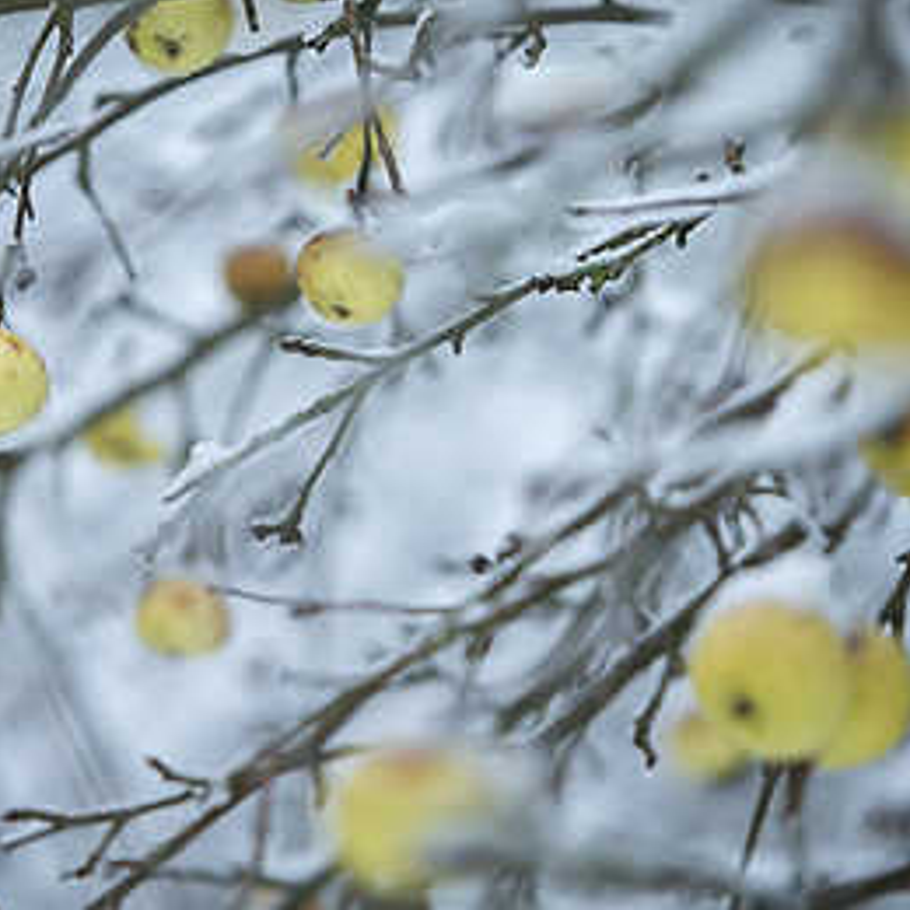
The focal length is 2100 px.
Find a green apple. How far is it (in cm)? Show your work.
Position in the image: (771, 677)
Opposite edges: (701, 624), (838, 726)
Size in pixels = sqrt((838 - 701)**2 + (726 - 624)**2) = 171 px
Physical size ~ 6.3 cm
Distance from the camera = focal length * physical size / size in pixels = 2100 * 6.3 / 171 = 77.4 cm
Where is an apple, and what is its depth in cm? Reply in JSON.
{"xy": [852, 285], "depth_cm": 63.8}
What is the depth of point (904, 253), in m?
0.64
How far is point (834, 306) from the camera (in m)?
0.64
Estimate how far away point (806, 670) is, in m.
0.77
